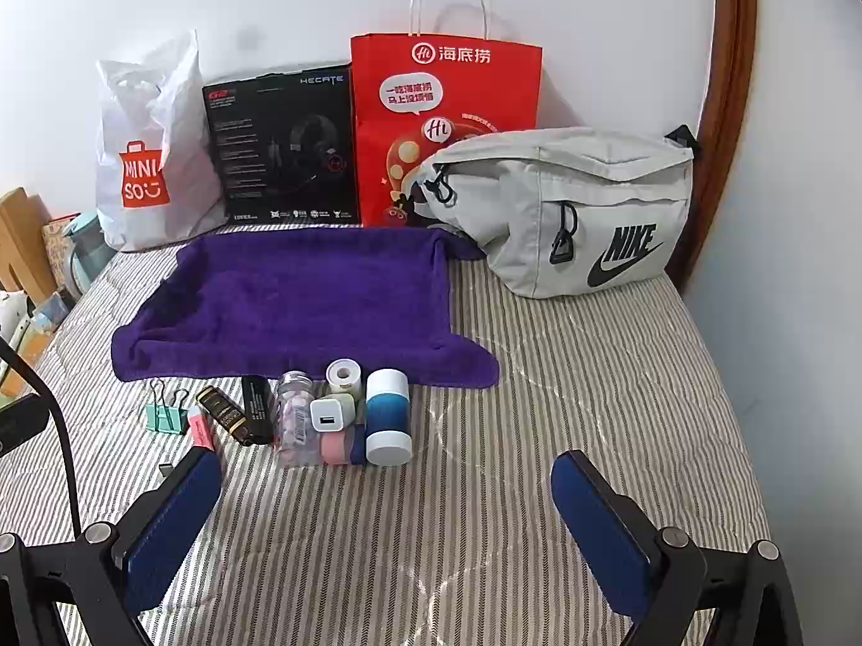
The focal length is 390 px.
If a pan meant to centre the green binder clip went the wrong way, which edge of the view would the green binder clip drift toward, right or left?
Left.
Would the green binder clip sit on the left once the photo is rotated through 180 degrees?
No.
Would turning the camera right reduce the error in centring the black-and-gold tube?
No.
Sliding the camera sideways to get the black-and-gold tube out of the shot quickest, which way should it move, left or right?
Right.
